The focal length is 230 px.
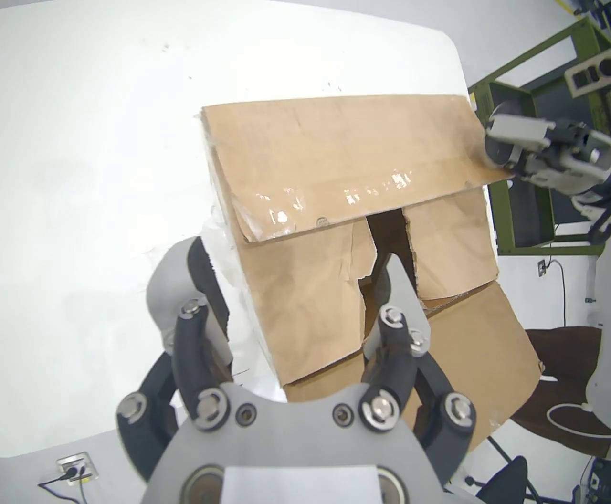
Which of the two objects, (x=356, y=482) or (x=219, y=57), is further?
(x=219, y=57)

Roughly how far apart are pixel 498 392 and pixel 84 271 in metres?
0.495

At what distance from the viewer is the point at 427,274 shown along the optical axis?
0.773 feet

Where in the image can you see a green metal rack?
[526,230]

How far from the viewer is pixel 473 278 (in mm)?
257

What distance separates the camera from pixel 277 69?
0.356 metres

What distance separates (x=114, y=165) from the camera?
0.934 ft

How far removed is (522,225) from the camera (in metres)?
0.855

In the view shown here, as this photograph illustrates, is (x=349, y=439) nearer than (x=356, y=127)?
Yes

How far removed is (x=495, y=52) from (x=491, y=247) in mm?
2305

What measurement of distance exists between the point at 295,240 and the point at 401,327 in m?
0.116

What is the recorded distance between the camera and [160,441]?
0.203ft

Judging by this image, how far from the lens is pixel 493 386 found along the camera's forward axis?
0.219 m

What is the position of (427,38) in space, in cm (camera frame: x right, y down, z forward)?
(29.1, -47.7, 46.3)

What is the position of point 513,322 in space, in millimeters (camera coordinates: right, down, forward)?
(259, 82, 255)

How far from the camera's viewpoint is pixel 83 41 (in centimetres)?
26.7

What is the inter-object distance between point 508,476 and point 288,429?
1599 mm
